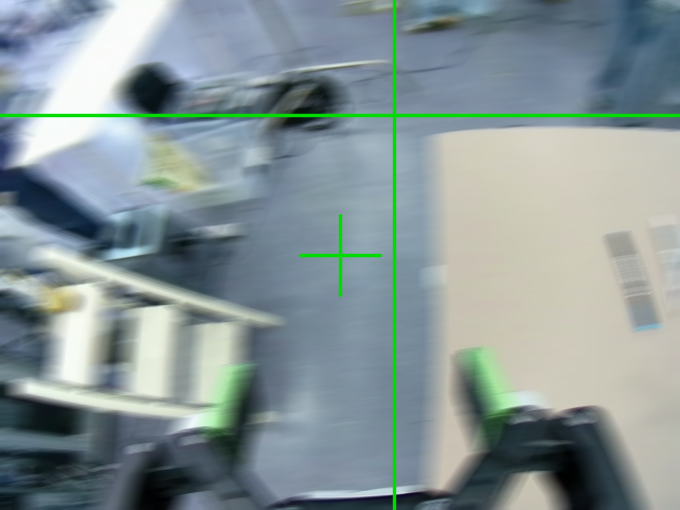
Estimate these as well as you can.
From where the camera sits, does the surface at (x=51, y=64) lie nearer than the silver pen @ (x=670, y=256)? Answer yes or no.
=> no
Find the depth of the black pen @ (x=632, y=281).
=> 0.38 m
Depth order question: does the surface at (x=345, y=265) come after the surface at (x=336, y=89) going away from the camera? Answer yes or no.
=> no
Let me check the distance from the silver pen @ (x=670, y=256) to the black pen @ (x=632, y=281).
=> 0.08 m
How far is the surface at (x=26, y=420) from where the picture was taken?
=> 1.22 m
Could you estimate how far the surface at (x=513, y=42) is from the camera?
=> 1.66 m
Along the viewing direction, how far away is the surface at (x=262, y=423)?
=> 1.36 m
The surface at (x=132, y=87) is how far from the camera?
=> 1.93 m
